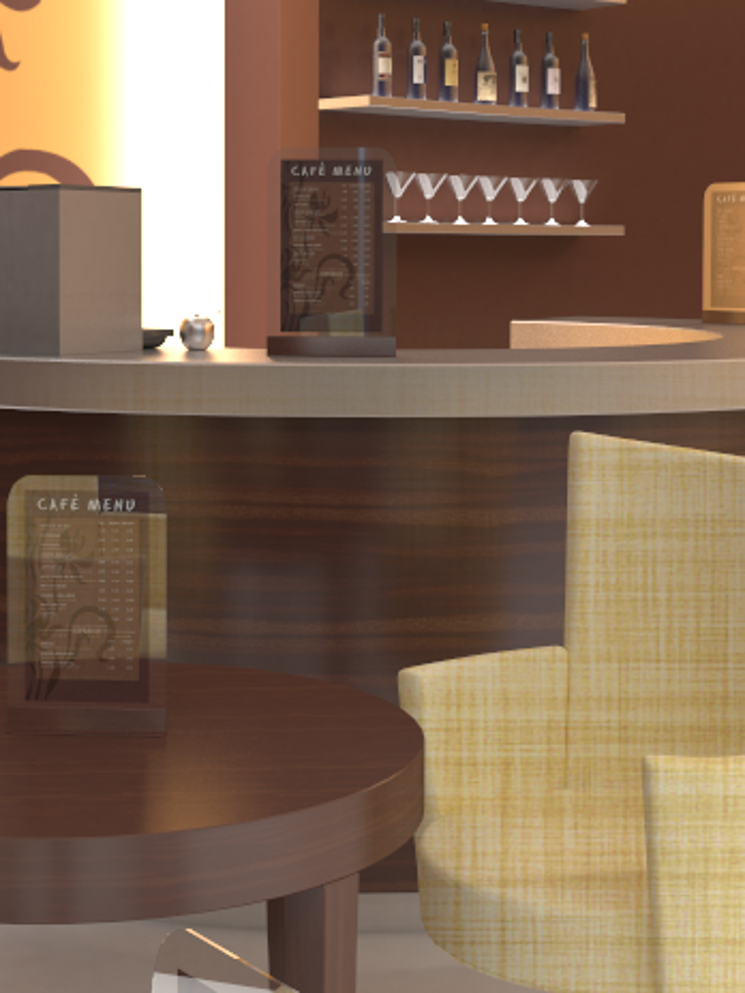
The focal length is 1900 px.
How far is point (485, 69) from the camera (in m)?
6.833
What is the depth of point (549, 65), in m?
7.029
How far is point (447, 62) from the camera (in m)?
6.715
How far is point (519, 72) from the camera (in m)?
6.933
